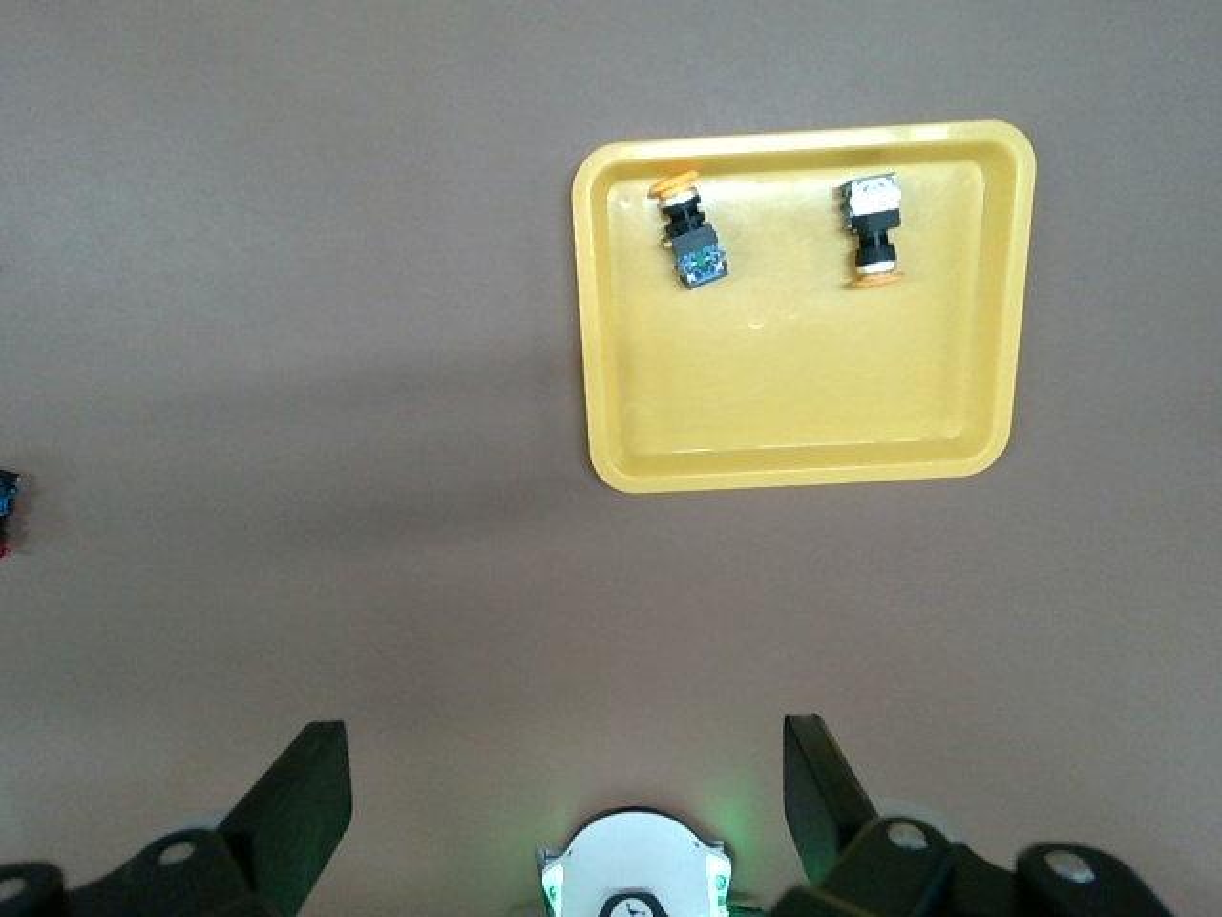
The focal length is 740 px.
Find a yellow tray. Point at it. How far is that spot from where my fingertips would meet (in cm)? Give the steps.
Where the fingertips would meet: at (566, 730), depth ≈ 16.4 cm
Yellow tray: at (766, 377), depth ≈ 59.7 cm
Forward = object depth - fingertip depth = 59.7 - 16.4 = 43.3 cm
Right of the fingertips ≈ 13.3 cm
Down from the fingertips ≈ -12.8 cm
Distance = √(forward² + right² + down²) = √(43.3² + 13.3² + (-12.8)²) = 47.1 cm
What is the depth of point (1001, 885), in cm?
10.0
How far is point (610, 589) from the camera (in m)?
0.653
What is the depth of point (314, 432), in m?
0.614
